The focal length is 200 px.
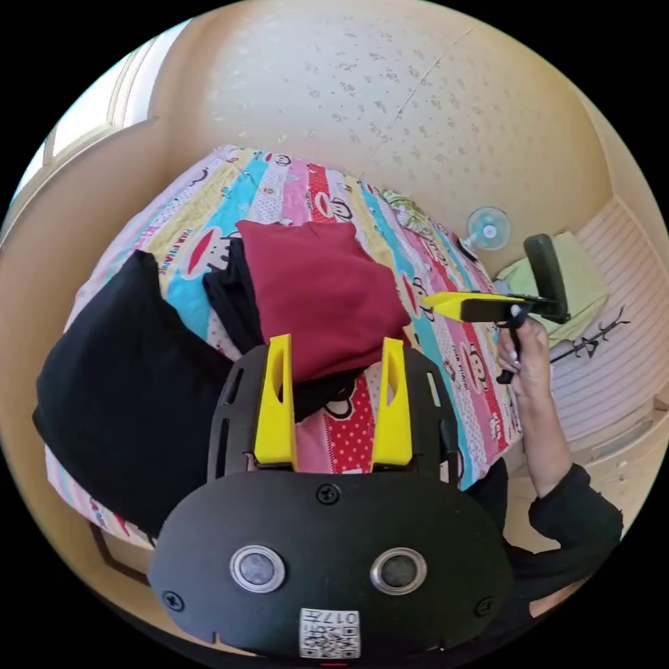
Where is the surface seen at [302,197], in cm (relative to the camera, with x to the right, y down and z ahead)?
(-12.9, -53.4, 60.7)

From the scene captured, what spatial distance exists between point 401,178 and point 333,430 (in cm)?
134.0

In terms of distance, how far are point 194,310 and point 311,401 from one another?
0.863 feet

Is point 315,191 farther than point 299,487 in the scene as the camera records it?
Yes

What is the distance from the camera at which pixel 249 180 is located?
548 mm

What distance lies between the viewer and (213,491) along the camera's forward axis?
1.65 inches

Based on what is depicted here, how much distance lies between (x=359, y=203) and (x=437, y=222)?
0.798m

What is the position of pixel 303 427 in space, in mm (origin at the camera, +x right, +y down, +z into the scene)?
(-54, 135, 293)

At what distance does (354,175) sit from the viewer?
0.902 metres

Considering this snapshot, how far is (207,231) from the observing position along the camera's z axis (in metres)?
0.376

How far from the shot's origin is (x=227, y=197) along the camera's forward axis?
0.461 metres

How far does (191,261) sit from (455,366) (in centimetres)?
74.5

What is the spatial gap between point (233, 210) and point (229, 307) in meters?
0.372

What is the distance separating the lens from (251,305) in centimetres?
30.4

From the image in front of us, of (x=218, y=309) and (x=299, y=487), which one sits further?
(x=218, y=309)

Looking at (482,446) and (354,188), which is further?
(354,188)

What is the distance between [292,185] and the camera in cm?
62.5

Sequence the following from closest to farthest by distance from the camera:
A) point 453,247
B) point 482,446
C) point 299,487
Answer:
1. point 299,487
2. point 482,446
3. point 453,247

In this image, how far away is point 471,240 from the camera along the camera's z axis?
1.125 m

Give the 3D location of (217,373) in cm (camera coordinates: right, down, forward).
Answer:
(-16.7, 4.4, 24.1)

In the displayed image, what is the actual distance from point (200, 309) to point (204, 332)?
0.047m

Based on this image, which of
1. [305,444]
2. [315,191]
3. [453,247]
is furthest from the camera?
[453,247]

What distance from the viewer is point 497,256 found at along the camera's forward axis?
4.755 feet
